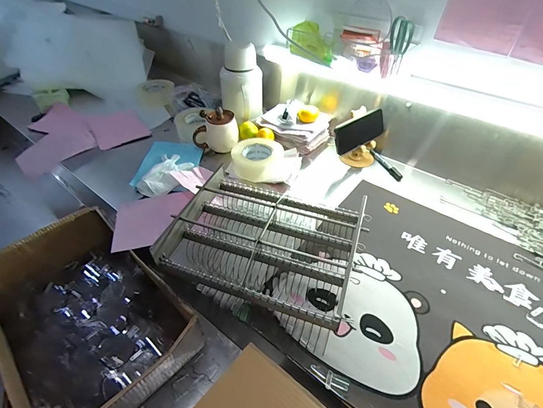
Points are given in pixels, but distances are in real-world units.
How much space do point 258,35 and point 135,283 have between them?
838mm

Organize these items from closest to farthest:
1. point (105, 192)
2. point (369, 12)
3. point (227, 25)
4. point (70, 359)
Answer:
point (70, 359) → point (369, 12) → point (227, 25) → point (105, 192)

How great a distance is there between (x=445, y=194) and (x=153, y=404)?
0.782 meters

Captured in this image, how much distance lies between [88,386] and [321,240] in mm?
489

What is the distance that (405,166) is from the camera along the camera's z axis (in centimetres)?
85.6

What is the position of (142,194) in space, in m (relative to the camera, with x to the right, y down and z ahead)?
(-0.315, -0.024, 0.748)

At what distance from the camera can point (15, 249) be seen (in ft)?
2.153

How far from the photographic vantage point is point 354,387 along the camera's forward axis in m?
0.440

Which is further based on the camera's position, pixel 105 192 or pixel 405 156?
pixel 105 192

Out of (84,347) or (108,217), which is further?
(108,217)

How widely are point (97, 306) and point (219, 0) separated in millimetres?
897

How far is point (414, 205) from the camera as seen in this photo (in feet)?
2.403

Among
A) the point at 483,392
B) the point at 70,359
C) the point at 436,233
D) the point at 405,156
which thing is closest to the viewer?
the point at 483,392

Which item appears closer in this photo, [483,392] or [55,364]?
[483,392]

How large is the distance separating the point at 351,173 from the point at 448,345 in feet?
1.675

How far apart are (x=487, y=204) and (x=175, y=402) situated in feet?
2.582

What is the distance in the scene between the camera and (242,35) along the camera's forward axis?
99.4cm

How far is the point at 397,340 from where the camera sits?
0.490m

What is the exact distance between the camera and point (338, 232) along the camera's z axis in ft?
1.967

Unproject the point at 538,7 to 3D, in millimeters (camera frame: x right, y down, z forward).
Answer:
(480, -352, 549)

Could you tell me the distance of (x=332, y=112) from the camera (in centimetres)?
94.1

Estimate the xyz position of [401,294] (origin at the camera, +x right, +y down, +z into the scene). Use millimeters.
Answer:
(234, 163, 550)

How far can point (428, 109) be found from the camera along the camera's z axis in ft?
2.471
